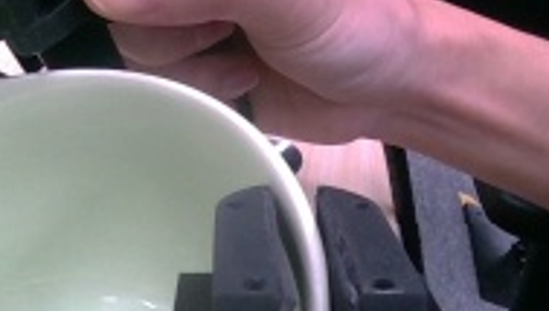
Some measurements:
<question>How far is the spot at pixel 422,21 beyond the spot at pixel 76,111 as seen from the camera? Round it. Write numbers in words.</question>
<answer>two inches</answer>
<question>Any idea how far the spot at pixel 132,300 is from the spot at pixel 76,111? Round it. Write numbers in words.</question>
<answer>two inches</answer>
<question>From this vantage point, how far off is the spot at pixel 277,289? Round it. Write numbers in words.</question>
<answer>three inches</answer>
<question>how far apart the spot at pixel 277,289 and the spot at pixel 457,30
Round it. Write numbers in words.</question>
<answer>six inches</answer>
<question>Between the spot at pixel 329,30 and the spot at pixel 222,140, which is at greater depth?</question>
<answer>the spot at pixel 329,30</answer>
